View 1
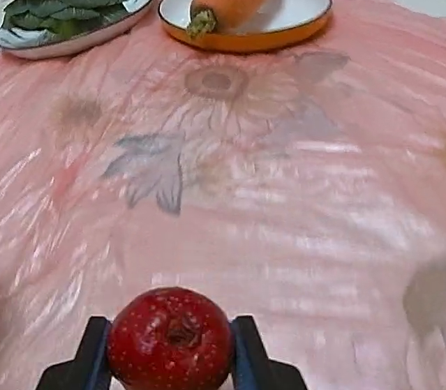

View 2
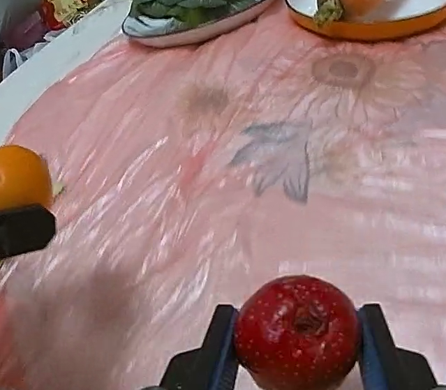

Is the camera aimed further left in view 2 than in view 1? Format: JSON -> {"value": "yes"}
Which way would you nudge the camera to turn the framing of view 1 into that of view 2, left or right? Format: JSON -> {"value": "left"}
